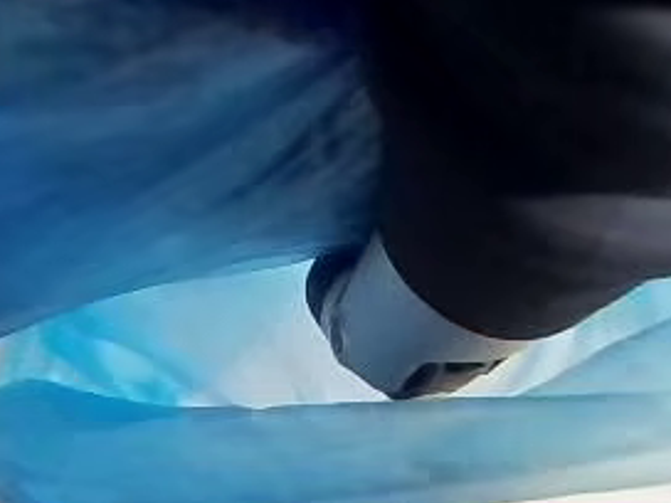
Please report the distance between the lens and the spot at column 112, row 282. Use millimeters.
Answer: 111 mm
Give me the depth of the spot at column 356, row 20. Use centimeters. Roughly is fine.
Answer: 8 cm
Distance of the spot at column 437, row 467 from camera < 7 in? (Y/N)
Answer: Y
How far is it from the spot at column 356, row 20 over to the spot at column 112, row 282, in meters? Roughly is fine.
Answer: 0.05 m
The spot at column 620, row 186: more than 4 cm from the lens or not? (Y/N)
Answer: Y
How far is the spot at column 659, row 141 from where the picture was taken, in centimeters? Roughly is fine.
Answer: 6 cm
